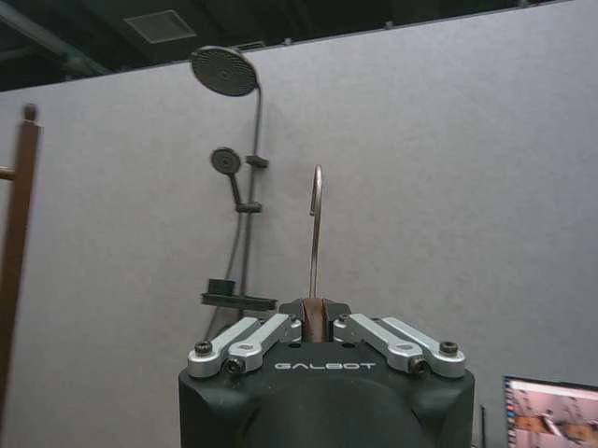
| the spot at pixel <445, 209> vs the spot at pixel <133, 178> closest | the spot at pixel <445, 209> |
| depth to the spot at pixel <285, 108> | 1.5 m |
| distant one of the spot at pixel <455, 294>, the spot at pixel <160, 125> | the spot at pixel <160, 125> |
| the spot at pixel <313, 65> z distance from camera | 1.5 m |
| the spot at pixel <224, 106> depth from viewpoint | 1.6 m |
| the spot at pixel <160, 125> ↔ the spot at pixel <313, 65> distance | 0.8 m |
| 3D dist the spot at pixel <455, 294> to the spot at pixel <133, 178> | 1.5 m |
